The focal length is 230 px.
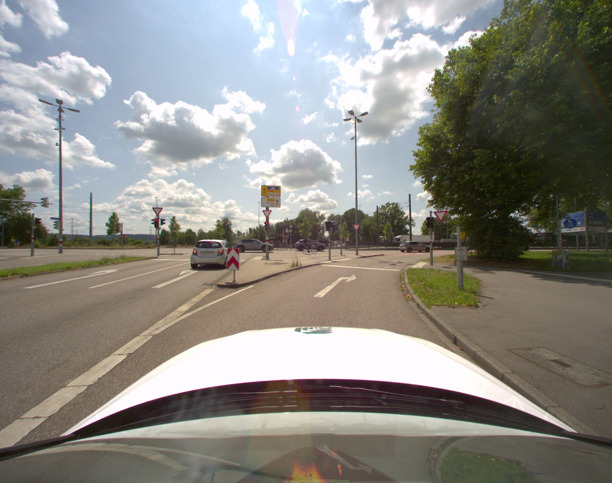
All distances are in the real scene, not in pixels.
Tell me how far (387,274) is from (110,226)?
2587 inches

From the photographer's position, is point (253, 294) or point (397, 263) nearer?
point (253, 294)

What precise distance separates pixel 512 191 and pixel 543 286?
8742 millimetres

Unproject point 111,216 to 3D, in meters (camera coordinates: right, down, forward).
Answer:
(-46.74, -5.53, 53.74)

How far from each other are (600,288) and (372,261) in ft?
37.1

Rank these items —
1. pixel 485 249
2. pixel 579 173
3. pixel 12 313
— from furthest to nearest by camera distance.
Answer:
pixel 485 249 > pixel 579 173 > pixel 12 313

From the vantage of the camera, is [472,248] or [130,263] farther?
[472,248]

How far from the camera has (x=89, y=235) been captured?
52.0m

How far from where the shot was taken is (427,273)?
10088mm

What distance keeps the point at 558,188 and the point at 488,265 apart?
29.9ft

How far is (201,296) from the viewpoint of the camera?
6334 millimetres

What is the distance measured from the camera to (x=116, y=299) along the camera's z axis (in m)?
5.75

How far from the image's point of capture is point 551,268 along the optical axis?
46.3 feet

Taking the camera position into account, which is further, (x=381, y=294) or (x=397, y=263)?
(x=397, y=263)

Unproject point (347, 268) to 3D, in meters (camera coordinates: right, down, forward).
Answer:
(2.12, 1.60, 12.90)

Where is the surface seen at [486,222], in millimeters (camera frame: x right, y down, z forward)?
(12706, -1251, 16563)

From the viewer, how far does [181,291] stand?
6768 millimetres

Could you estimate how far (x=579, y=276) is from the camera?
10436mm

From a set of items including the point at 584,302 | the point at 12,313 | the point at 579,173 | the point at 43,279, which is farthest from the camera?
the point at 579,173

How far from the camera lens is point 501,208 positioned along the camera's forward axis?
17.1 m

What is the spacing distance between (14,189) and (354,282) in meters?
80.3

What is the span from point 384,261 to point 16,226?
73.0 m

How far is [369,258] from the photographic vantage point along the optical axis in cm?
2058
